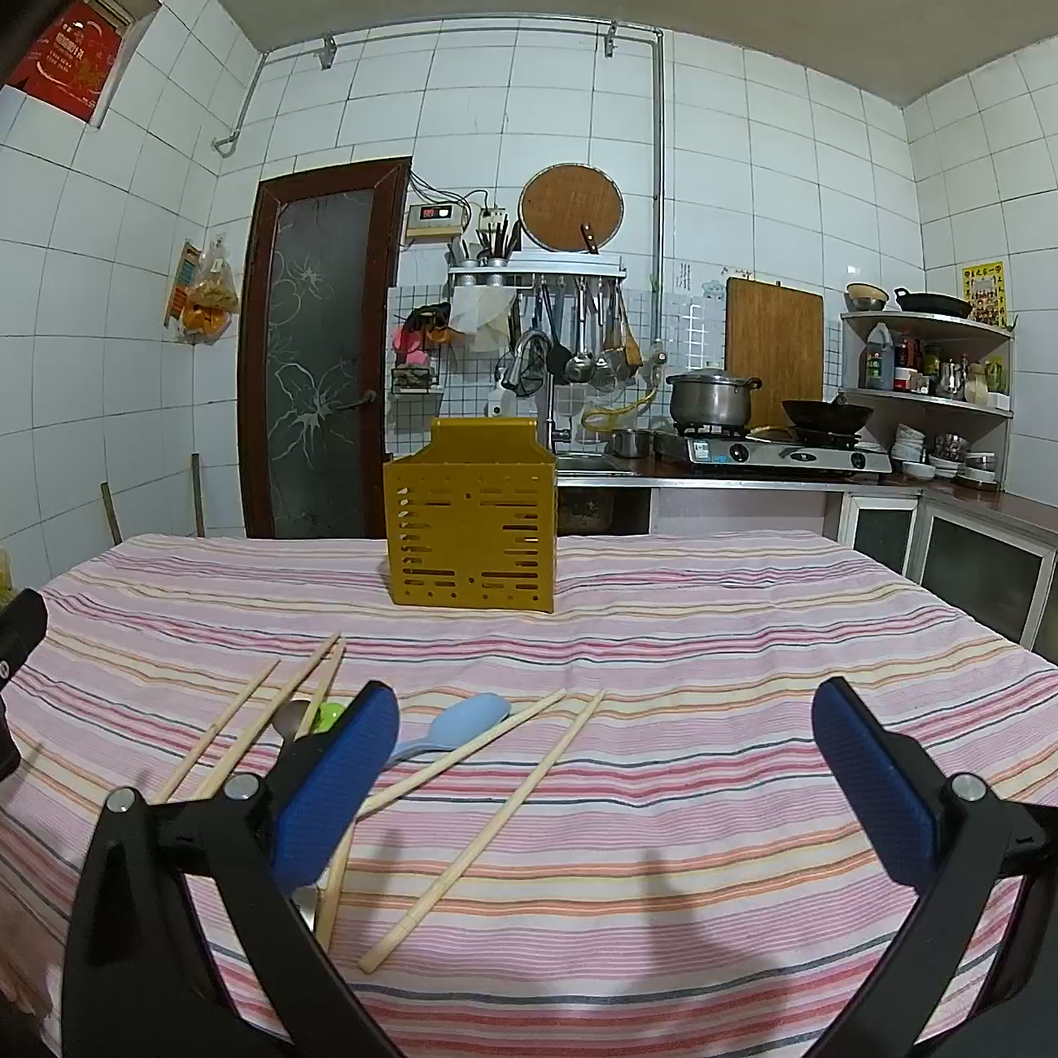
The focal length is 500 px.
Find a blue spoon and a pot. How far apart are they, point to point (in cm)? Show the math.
Blue spoon: pixel (462, 721), depth ~ 26.6 cm
Pot: pixel (706, 398), depth ~ 137.2 cm
Difference in the image plane ~ 62.3 cm
Depth difference = 137.2 - 26.6 = 110.6 cm
Distance = sqrt(difference in the image plane**2 + depth difference**2) = sqrt(62.3**2 + 110.6**2) = 126.9 cm
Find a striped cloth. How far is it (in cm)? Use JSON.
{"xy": [688, 890], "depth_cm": 16.1}
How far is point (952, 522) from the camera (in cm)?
123.7
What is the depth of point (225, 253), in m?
1.308
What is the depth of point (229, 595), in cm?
40.0
